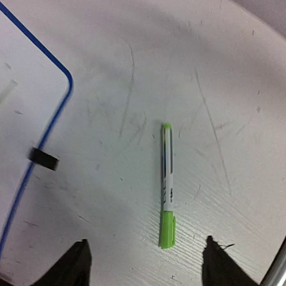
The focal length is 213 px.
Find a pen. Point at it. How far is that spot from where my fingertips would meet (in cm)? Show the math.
Where the fingertips would meet: at (149, 250), depth: about 9.4 cm
Pen: at (167, 184), depth: about 23.4 cm
Ahead = object depth - fingertip depth = 23.4 - 9.4 = 14.0 cm
Right of the fingertips: about 2.1 cm
Down from the fingertips: about -0.6 cm
Distance = sqrt(ahead^2 + right^2 + down^2) = sqrt(14.0^2 + 2.1^2 + (-0.6)^2) = 14.2 cm
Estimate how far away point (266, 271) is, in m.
0.21
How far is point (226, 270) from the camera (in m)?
0.07
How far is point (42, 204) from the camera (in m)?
0.21
